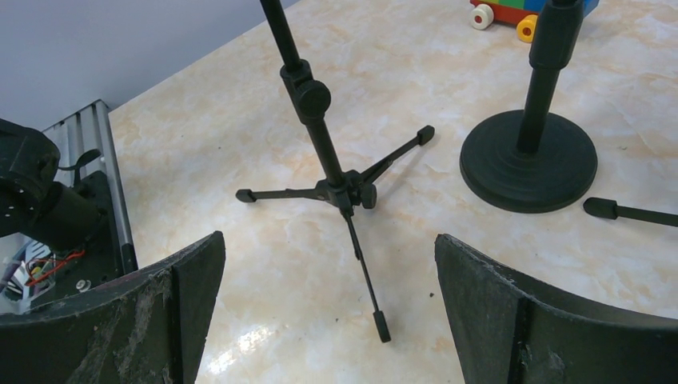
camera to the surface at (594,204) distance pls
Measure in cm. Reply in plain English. From where the picture was taken, the surface at (594,204) is about 26.5 centimetres away.
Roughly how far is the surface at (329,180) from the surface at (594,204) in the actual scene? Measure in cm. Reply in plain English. Taking depth into account, the surface at (329,180) and the surface at (594,204) are 20.6 centimetres apart.
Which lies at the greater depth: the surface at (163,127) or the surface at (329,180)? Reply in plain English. Out of the surface at (163,127) and the surface at (329,180), the one further from the camera is the surface at (163,127).
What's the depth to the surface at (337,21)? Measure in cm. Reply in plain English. In this image, the depth of the surface at (337,21) is roughly 54.5 centimetres.
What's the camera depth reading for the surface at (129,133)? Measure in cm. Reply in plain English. The distance between the lens and the surface at (129,133) is 52.5 centimetres.
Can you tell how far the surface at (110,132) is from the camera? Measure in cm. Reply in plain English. The z-distance from the camera to the surface at (110,132) is 54.5 centimetres.
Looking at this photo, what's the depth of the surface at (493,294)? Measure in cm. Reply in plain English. In this image, the depth of the surface at (493,294) is roughly 9.6 centimetres.
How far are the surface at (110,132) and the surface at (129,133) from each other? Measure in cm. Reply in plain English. Straight-line distance, the surface at (110,132) to the surface at (129,133): 4.8 centimetres.
